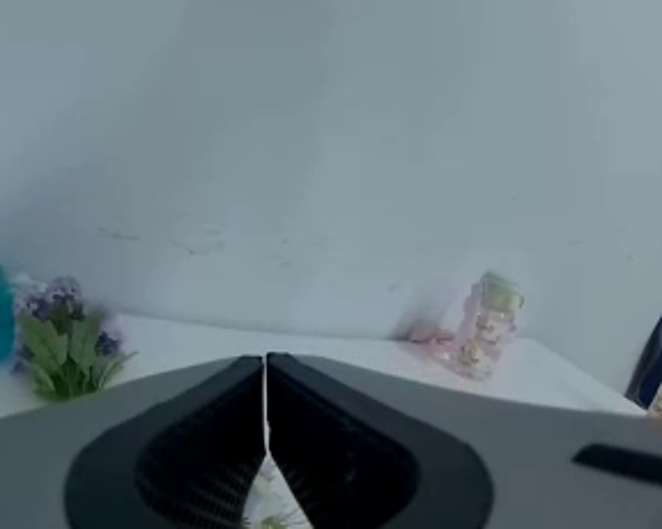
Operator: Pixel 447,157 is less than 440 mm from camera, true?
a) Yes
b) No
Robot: b
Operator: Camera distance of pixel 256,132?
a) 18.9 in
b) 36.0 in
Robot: a
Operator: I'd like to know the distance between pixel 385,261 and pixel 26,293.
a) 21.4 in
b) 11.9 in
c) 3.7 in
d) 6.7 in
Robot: a
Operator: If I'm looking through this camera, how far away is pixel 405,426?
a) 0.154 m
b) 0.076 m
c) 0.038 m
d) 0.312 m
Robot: b
